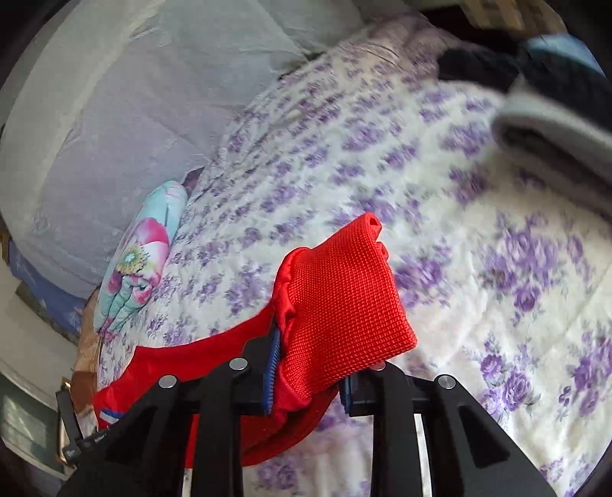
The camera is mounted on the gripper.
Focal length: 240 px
Is the spot at pixel (201, 179) or the spot at pixel (339, 455) the nearer one?
(1) the spot at pixel (339, 455) (2) the spot at pixel (201, 179)
Answer: (1) the spot at pixel (339, 455)
Is the spot at pixel (197, 327) or the spot at pixel (461, 374) the nearer one?
(1) the spot at pixel (461, 374) (2) the spot at pixel (197, 327)
Answer: (1) the spot at pixel (461, 374)
Is the spot at pixel (467, 286) or the spot at pixel (194, 333) the nearer one?
(1) the spot at pixel (467, 286) (2) the spot at pixel (194, 333)
Answer: (1) the spot at pixel (467, 286)
Report the depth value at the spot at pixel (405, 379).
(1) 7 centimeters (2) 10 centimeters
Answer: (1) 7 centimeters
If you stretched a string from the spot at pixel (339, 455) straight to the spot at pixel (461, 374), how long would it be?
(1) 9 centimeters (2) 16 centimeters
Answer: (1) 9 centimeters
